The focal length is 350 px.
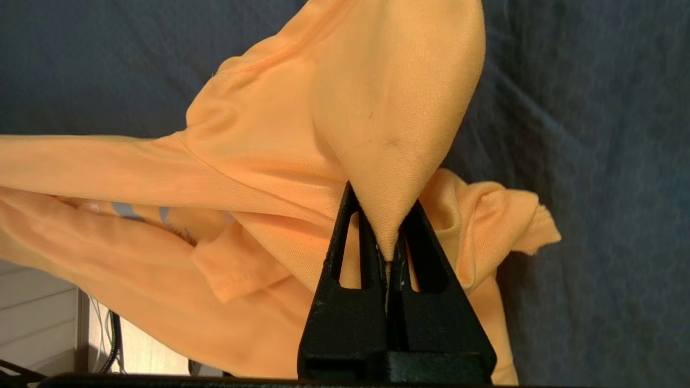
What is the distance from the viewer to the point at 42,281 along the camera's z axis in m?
1.25

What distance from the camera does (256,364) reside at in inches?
9.26

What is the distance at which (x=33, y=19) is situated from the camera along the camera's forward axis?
0.36m

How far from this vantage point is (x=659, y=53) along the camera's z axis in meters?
0.14

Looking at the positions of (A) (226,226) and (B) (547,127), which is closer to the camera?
(B) (547,127)

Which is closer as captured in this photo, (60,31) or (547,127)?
(547,127)

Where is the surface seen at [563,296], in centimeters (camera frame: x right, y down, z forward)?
(10.7, 5.2, 17.2)

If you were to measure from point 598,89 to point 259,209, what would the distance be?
0.17 meters

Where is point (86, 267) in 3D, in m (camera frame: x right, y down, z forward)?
(-0.221, 0.063, 0.289)

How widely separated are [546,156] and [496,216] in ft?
0.15

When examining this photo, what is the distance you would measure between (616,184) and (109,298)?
1.191ft

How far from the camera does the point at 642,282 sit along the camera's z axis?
0.16 metres

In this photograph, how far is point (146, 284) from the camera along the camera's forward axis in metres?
0.26

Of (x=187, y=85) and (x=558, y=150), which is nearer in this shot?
(x=558, y=150)

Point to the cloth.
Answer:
(388, 118)

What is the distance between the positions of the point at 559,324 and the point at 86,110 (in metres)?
0.42

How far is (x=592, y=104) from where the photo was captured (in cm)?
15.2

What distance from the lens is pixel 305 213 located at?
167 millimetres
